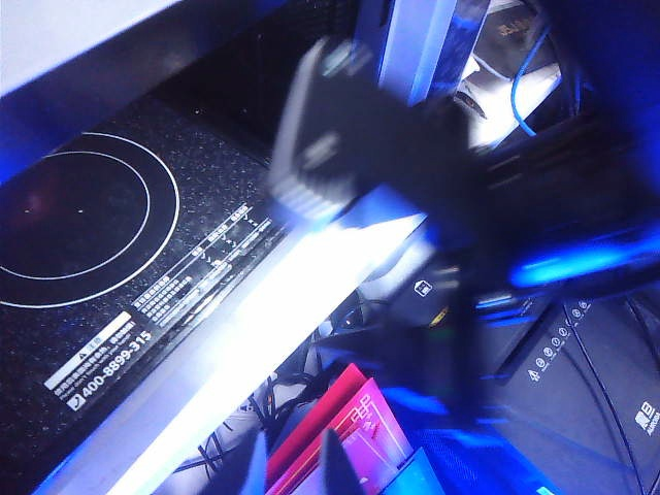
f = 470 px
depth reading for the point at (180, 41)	16.0 centimetres
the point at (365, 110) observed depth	16.1 centimetres
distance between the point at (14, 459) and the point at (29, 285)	11.2 centimetres
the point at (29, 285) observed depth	31.6 centimetres
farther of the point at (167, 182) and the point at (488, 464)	The point at (488, 464)
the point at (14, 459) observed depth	26.2 centimetres
